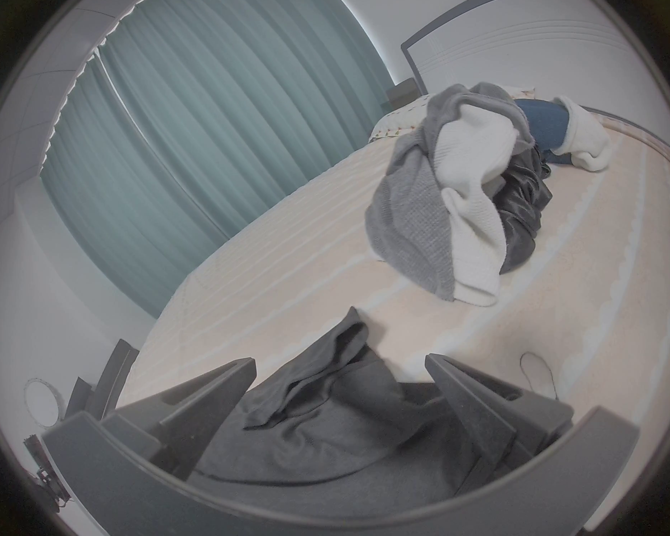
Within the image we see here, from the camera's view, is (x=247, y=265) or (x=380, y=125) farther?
(x=380, y=125)

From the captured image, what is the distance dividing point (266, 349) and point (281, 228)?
1.451ft

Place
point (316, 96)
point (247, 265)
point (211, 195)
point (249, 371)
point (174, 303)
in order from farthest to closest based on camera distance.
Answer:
point (211, 195), point (316, 96), point (174, 303), point (247, 265), point (249, 371)

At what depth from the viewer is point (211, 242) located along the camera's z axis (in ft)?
4.369

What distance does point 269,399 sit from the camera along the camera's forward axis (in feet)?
0.474

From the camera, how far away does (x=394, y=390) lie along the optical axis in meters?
0.108

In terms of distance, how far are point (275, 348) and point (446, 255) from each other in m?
0.209

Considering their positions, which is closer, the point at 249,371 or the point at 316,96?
the point at 249,371

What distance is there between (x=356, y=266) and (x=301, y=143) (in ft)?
4.037

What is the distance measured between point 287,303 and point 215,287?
1.396ft

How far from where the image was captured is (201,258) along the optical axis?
1.382m

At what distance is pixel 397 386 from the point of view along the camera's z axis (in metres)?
0.110

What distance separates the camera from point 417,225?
0.138 meters

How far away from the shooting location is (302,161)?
116.9cm

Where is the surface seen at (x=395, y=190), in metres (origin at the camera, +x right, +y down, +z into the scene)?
(0.060, -0.078, 0.173)

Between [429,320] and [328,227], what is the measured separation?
0.953 ft

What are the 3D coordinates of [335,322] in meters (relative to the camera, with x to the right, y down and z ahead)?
(0.000, 0.059, 0.196)

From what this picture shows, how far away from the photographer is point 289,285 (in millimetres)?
299

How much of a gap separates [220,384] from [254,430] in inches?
5.15

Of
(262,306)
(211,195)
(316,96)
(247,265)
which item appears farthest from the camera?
(211,195)

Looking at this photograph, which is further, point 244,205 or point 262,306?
point 244,205

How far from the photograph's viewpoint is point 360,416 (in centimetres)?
10.7

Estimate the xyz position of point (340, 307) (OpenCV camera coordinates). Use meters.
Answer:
(0.006, 0.044, 0.207)
